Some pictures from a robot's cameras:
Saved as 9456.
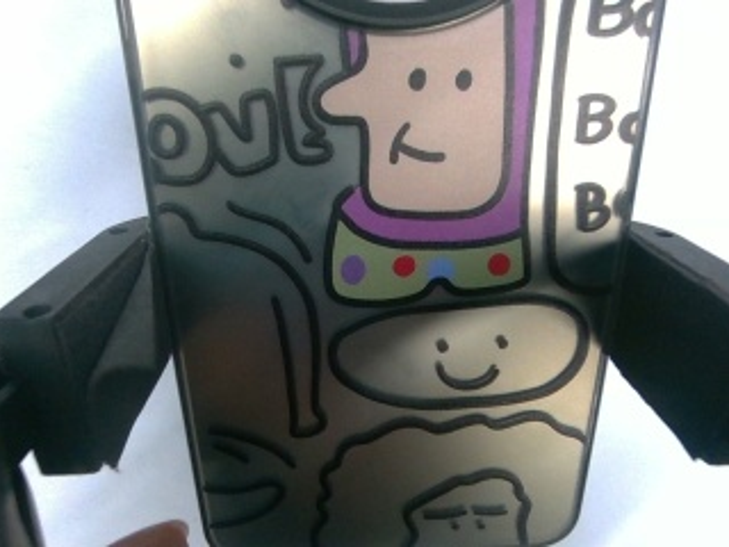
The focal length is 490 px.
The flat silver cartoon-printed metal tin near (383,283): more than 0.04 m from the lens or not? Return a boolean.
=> true
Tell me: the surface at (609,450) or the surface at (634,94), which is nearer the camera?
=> the surface at (634,94)
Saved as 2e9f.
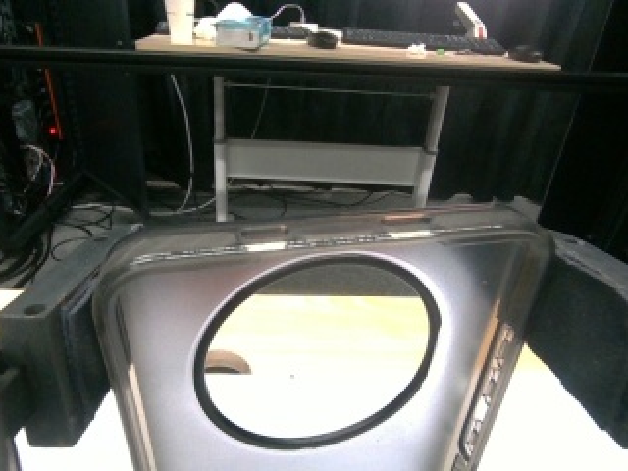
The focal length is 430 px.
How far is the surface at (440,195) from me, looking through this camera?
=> about 2.065 m
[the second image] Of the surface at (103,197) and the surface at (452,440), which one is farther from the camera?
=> the surface at (103,197)
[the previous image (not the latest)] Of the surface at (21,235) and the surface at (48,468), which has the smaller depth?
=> the surface at (48,468)
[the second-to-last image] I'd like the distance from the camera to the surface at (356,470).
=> about 0.082 m
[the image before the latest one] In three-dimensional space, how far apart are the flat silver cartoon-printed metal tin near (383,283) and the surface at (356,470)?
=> about 0.033 m
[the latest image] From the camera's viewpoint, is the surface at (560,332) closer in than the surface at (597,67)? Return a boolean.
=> true
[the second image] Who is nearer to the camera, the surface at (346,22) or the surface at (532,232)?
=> the surface at (532,232)
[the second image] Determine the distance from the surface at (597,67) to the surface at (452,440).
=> about 1.068 m
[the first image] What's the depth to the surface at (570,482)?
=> about 0.087 m
